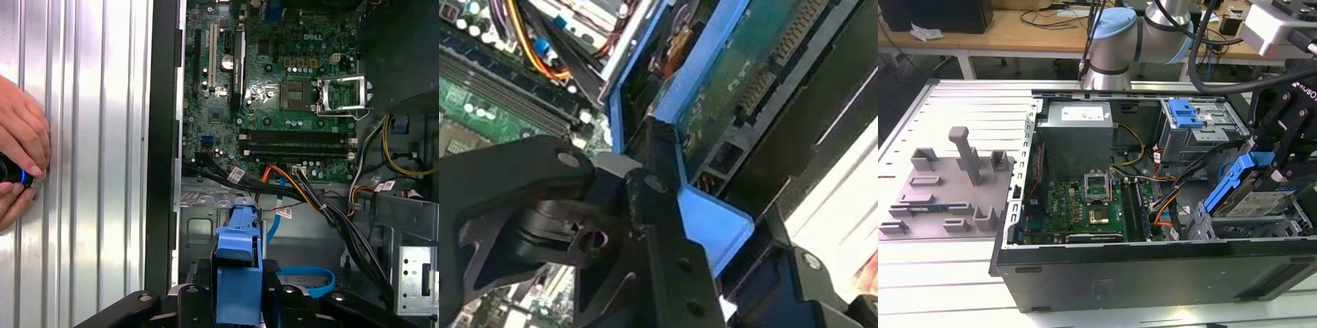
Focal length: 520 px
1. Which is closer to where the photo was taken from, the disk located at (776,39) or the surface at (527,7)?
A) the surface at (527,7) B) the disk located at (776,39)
B
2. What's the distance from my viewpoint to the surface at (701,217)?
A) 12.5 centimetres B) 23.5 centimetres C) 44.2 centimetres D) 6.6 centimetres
A
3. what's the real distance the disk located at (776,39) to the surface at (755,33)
1.2 centimetres
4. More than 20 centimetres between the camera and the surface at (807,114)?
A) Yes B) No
B
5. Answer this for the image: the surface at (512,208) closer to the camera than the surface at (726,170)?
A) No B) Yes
B
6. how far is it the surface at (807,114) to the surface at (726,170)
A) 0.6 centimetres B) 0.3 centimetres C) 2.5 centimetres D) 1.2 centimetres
C
